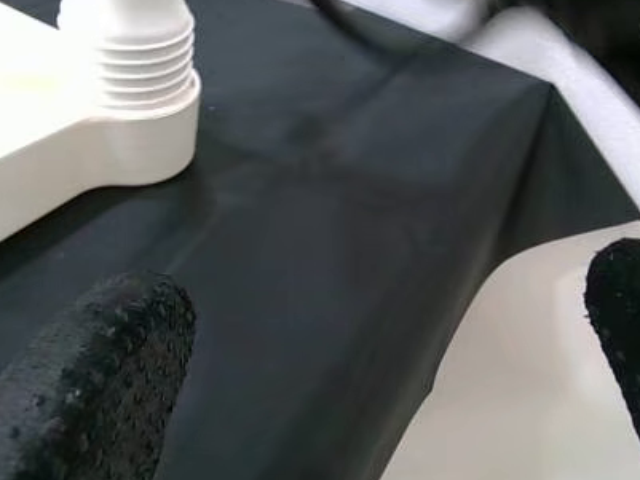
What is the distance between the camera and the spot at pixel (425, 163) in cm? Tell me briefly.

Depth: 32.5 centimetres.

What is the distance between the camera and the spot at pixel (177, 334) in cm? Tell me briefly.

Depth: 9.5 centimetres.

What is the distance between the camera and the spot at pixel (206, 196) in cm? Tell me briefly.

Depth: 27.5 centimetres.

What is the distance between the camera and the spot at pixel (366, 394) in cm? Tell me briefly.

Depth: 22.4 centimetres.

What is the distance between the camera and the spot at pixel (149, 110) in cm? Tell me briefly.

Depth: 25.6 centimetres.

